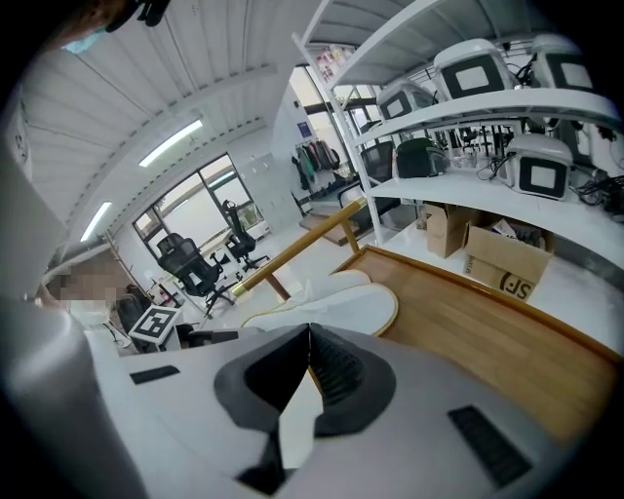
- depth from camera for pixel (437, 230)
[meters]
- Roughly 0.72 m
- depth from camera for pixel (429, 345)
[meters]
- Roughly 0.16 m
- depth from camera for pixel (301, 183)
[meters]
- Roughly 3.70 m
